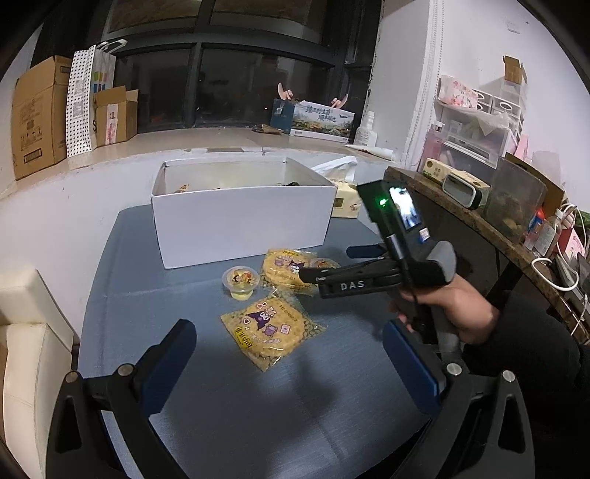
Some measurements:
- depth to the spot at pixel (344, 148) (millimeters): 763
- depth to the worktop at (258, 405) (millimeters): 183
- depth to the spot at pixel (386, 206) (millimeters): 183
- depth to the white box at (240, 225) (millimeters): 323
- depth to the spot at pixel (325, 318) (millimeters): 288
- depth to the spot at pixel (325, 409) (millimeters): 187
